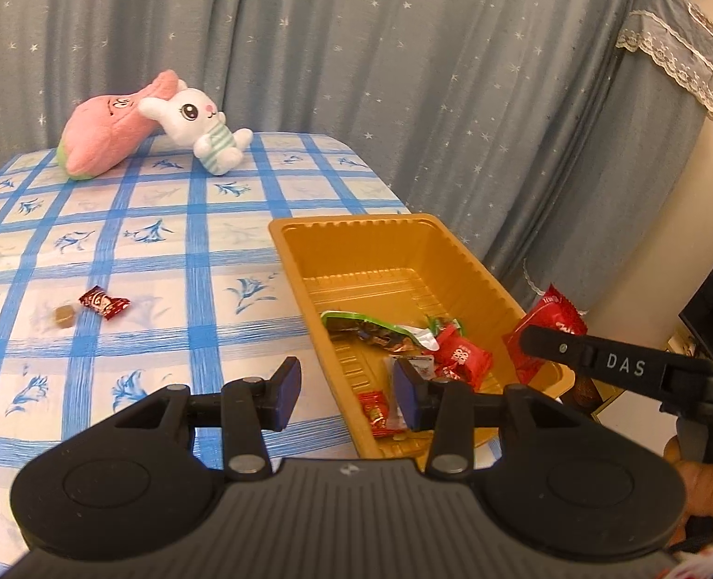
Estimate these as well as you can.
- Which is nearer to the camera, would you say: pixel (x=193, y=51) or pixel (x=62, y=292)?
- Pixel (x=62, y=292)
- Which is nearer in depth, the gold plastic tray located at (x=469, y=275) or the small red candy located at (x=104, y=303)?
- The small red candy
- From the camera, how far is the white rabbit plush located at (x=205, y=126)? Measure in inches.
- 17.8 inches
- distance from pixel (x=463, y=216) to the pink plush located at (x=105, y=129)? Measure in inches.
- 43.7 inches
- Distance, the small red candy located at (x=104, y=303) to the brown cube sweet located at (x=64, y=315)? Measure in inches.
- 1.9 inches
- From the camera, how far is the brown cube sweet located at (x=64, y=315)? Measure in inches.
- 9.8 inches
